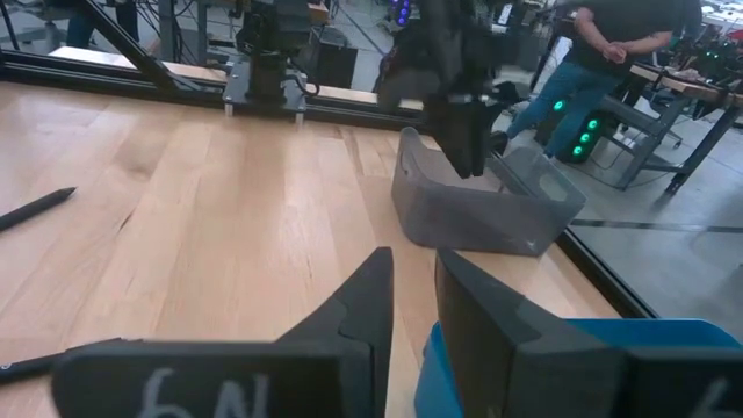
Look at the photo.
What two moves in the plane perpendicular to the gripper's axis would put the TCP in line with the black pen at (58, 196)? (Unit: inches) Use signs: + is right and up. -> (-11.7, -2.2)
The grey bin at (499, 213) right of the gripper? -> Yes.
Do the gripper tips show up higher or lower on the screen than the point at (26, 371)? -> Higher.
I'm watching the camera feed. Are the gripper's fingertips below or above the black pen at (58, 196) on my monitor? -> Below.
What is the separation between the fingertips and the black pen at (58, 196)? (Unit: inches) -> 14.9
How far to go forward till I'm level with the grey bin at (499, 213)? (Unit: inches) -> 10.5
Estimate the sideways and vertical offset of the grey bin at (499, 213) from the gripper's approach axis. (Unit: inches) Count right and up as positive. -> (4.8, -3.4)
